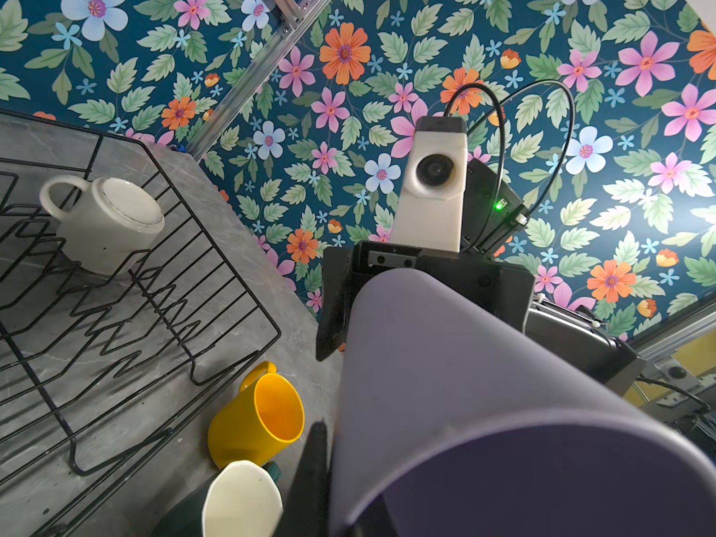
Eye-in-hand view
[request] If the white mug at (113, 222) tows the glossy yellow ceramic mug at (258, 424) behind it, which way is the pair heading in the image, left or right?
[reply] left
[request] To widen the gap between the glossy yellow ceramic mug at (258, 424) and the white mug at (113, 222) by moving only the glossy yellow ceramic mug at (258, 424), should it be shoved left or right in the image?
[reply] right
